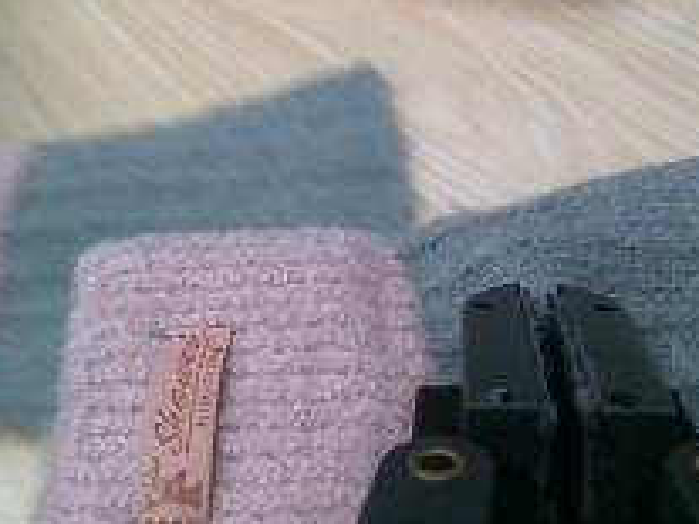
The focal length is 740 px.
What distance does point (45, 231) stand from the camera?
0.685 ft

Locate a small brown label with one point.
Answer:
(177,427)

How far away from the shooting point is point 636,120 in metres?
0.195

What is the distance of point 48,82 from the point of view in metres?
0.267

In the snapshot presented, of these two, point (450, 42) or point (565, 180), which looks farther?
point (450, 42)

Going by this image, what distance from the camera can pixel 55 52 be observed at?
0.912ft

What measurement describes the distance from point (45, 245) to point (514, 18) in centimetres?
15.2

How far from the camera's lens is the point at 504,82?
0.707 ft

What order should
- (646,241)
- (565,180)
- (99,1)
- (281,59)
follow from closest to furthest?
(646,241)
(565,180)
(281,59)
(99,1)

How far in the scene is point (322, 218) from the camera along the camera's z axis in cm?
19.3

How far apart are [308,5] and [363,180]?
0.092 m

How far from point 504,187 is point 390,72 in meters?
0.061

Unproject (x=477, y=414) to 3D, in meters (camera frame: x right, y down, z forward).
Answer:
(0.013, 0.015, 0.073)

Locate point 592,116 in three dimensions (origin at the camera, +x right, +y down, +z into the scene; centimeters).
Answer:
(6.8, -4.1, 19.9)

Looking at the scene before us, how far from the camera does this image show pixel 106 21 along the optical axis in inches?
11.09

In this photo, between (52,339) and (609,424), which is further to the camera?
(52,339)

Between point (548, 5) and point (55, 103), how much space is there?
16.4 centimetres

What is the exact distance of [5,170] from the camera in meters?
0.228
